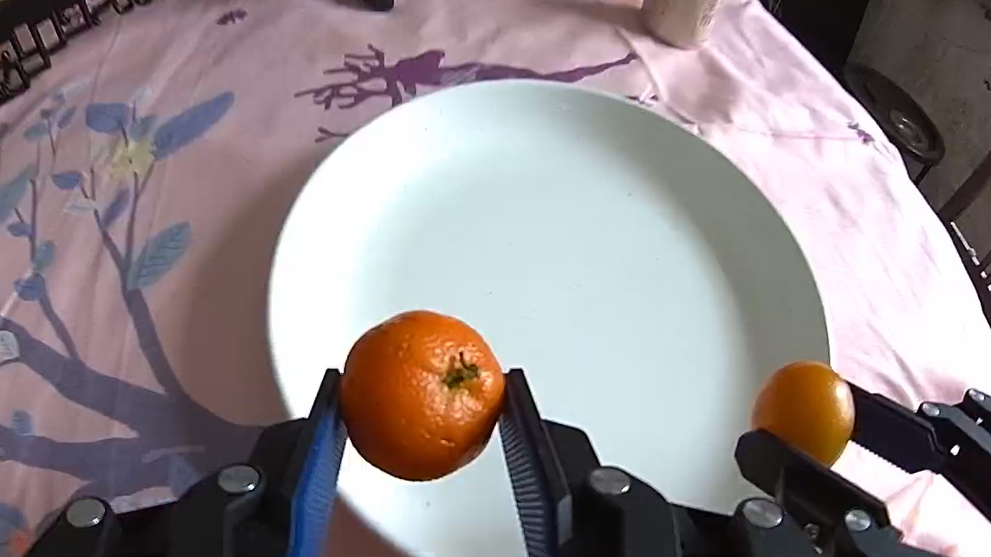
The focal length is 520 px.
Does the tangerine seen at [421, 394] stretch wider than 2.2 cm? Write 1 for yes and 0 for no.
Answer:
1
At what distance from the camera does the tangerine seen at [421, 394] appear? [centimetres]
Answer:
I'd estimate 10.2 cm.
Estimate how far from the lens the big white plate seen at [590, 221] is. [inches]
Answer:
About 10.1 in from the camera.
